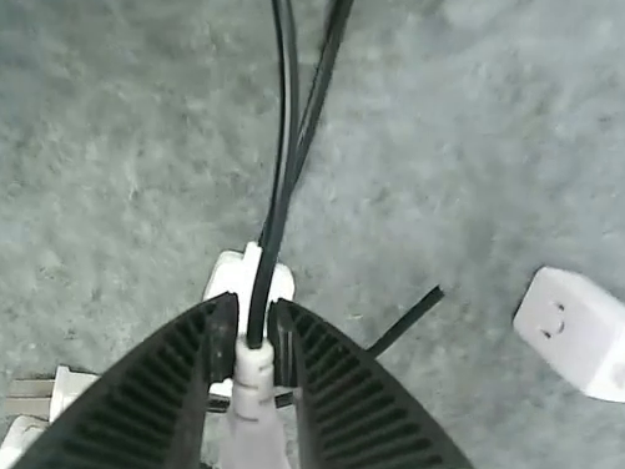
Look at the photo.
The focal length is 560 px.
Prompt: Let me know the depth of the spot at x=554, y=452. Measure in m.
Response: The depth is 0.267 m.

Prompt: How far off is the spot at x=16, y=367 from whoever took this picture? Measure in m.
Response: 0.207 m from the camera.

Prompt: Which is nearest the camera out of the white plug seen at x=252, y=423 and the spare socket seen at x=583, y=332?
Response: The white plug sits closer.

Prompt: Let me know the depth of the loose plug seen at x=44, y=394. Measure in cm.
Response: That's 20.7 cm.

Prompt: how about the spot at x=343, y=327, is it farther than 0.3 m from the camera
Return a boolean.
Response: false

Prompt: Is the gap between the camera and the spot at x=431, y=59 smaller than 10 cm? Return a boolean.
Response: false

